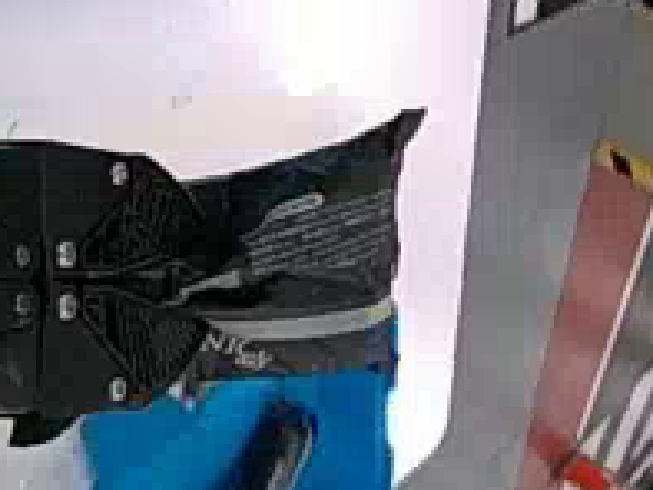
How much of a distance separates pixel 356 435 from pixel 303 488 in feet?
0.284

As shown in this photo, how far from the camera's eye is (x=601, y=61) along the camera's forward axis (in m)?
2.382

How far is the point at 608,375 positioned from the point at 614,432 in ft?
4.137

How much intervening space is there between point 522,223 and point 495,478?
1.933 m

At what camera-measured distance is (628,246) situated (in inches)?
139.98

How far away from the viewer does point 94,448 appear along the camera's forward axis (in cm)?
43.8

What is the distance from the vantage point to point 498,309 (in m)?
2.827

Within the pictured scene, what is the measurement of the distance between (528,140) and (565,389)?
2153mm

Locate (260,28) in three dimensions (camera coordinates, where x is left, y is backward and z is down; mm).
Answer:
(35, -417, -121)

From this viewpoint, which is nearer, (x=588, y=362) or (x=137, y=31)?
(x=137, y=31)

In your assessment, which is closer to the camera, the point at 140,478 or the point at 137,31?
the point at 137,31

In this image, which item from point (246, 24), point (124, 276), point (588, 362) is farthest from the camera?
point (588, 362)

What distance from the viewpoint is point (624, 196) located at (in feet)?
10.424

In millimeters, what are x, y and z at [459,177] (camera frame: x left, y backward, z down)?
(-119, -636, -61)

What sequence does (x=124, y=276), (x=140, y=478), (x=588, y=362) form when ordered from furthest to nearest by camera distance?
(x=588, y=362)
(x=140, y=478)
(x=124, y=276)

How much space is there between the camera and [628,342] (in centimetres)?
447.0

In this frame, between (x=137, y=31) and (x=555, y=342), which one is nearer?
(x=137, y=31)

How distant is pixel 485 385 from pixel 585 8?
168.8 cm

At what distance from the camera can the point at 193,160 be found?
0.432 m

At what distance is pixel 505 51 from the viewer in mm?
1983

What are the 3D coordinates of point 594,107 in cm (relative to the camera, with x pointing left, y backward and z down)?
(-97.5, -251.9, -50.2)

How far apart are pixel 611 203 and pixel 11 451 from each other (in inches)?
120.73

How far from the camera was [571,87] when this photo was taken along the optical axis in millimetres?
2335
